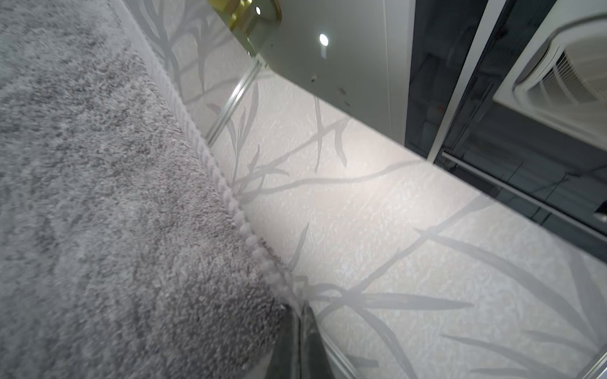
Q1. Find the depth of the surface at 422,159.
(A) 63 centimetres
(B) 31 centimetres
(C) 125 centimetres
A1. A

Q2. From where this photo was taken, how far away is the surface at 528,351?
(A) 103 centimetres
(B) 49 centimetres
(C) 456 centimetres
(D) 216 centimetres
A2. B

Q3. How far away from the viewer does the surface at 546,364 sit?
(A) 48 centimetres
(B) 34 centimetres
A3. A

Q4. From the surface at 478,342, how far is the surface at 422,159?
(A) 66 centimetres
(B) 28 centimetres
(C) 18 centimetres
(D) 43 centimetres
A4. D

